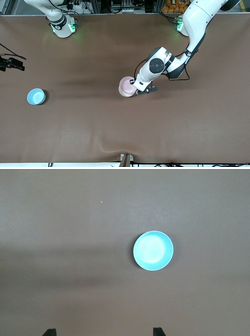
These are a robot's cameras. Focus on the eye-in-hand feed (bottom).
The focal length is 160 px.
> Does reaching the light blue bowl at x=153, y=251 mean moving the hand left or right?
right
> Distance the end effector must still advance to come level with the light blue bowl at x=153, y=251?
0.37 m
